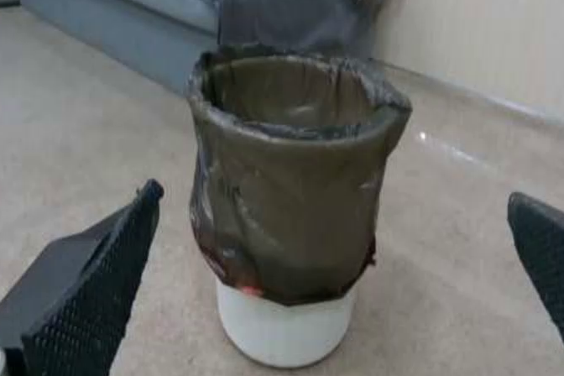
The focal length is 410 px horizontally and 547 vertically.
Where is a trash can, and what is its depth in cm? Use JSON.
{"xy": [288, 204], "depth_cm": 42.3}
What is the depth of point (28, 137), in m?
0.930
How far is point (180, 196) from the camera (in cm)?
81.5
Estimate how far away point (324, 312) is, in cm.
50.4
